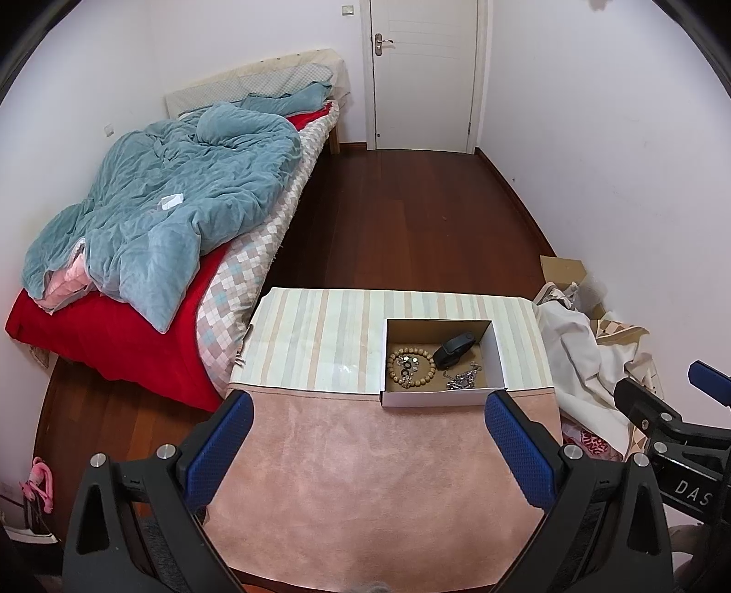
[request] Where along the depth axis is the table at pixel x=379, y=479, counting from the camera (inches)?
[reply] About 13.3 inches from the camera.
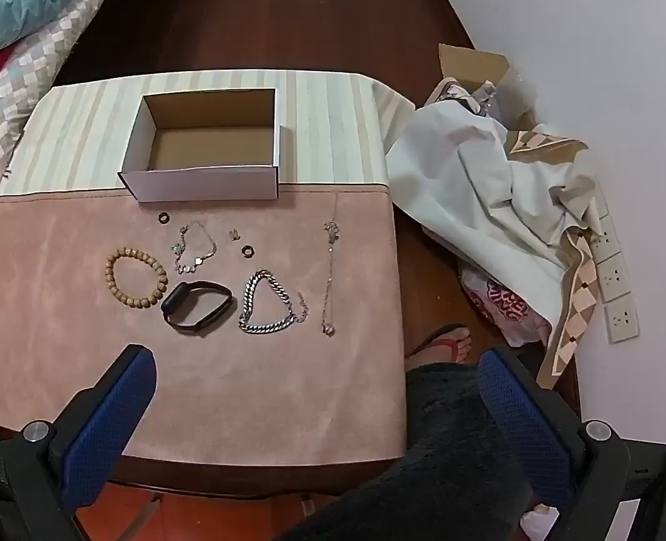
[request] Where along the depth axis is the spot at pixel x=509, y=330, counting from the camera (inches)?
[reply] About 32.5 inches from the camera.
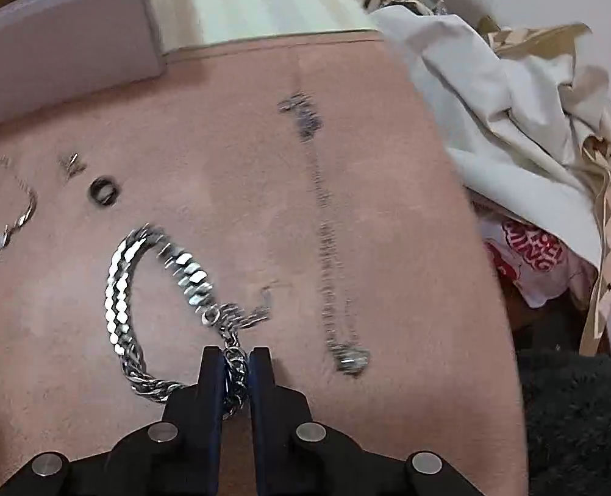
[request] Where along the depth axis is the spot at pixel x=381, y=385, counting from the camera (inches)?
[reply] About 5.3 inches from the camera.
